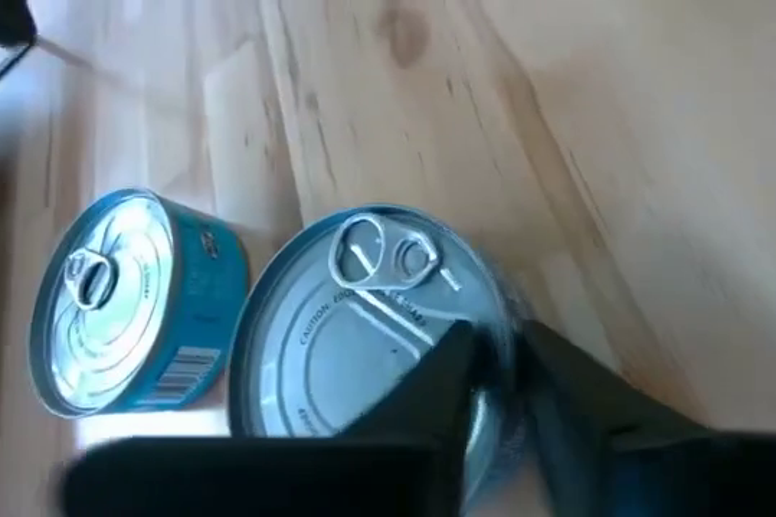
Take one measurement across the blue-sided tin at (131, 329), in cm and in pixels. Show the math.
Physical size ≈ 6.7 cm
Opposite edges: (109, 412), (167, 200)
Apparent size = √((167 − 109)² + (412 − 200)²) = 220 px
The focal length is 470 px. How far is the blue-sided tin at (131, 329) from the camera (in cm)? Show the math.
Depth = focal length × physical size ÷ apparent size = 470 × 6.7 ÷ 220 = 14.3 cm
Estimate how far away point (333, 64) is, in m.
0.168
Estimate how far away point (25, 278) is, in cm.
22.7
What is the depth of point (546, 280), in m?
0.120
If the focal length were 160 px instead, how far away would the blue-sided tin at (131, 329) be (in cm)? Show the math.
Depth = focal length × physical size ÷ apparent size = 160 × 6.7 ÷ 220 = 4.9 cm
